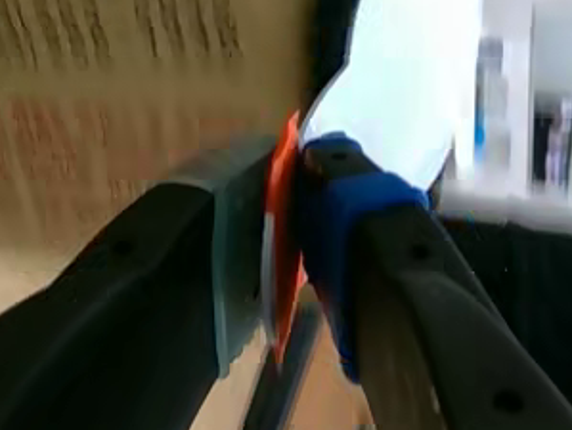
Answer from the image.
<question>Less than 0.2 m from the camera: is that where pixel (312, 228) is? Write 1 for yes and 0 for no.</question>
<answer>1</answer>
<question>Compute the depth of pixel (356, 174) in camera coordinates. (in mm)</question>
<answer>108 mm</answer>
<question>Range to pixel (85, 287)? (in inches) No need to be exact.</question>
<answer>3 in</answer>
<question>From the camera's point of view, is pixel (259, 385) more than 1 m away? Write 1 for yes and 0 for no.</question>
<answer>0</answer>
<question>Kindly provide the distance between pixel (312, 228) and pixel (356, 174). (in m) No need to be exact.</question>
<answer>0.01 m</answer>
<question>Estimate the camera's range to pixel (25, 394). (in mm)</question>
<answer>68 mm</answer>
